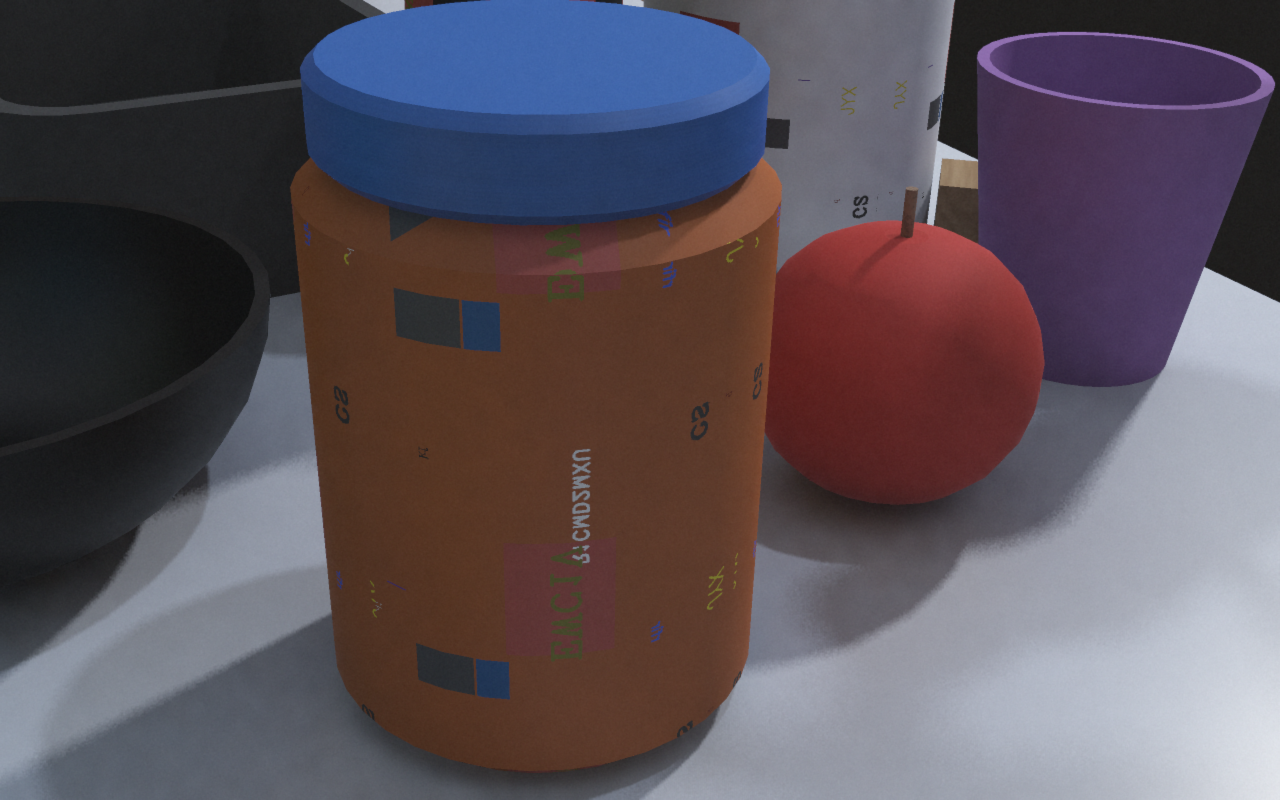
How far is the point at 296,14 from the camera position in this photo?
509 mm

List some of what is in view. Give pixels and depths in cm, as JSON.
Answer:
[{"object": "cup", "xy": [1109, 186], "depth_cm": 33.2}]

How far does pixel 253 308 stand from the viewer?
11.19 inches

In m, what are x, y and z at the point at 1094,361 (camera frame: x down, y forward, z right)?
(-0.010, 0.359, 0.114)

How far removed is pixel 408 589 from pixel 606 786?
4.8 centimetres

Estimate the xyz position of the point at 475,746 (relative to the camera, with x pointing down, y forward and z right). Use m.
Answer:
(0.055, 0.227, -0.026)

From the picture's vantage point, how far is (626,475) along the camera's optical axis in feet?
0.676

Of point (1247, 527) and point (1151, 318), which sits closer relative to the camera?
point (1247, 527)

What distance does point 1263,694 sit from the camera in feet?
0.848

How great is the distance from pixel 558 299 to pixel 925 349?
0.359ft

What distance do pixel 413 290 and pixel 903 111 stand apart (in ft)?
0.792

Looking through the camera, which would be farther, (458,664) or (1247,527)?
(1247,527)

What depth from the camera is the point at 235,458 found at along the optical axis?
0.323 meters

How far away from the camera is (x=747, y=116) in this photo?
199 millimetres

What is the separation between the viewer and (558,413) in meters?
0.198

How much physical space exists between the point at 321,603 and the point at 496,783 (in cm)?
6.1

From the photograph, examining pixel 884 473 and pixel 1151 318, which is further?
pixel 1151 318

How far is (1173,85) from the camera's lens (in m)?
0.373
